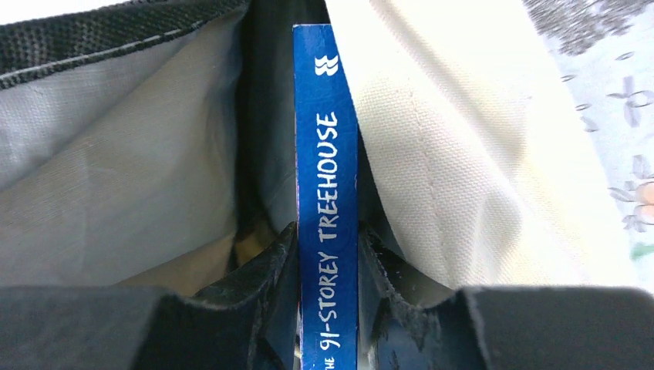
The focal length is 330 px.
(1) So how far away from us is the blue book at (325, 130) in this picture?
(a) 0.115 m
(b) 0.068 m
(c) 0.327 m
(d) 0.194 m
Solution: a
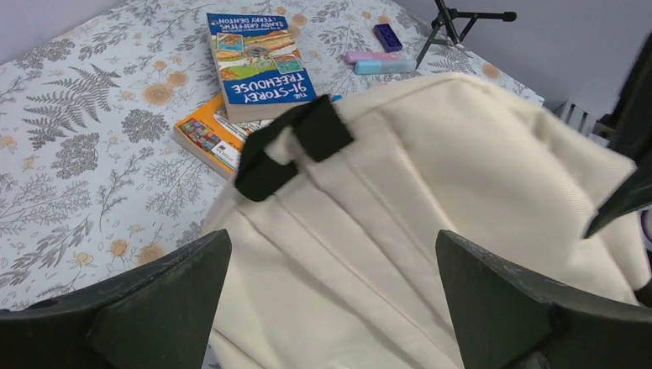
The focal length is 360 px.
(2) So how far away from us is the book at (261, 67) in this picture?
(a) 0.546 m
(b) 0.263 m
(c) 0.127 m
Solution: a
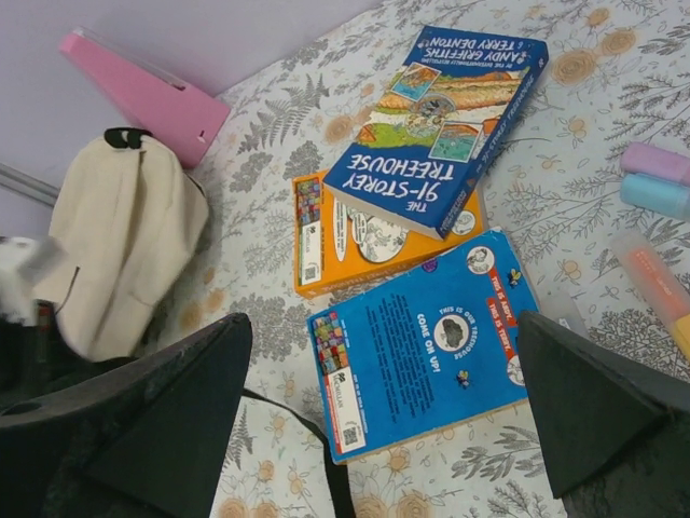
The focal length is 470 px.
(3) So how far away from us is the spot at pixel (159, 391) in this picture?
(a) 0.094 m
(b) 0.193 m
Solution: a
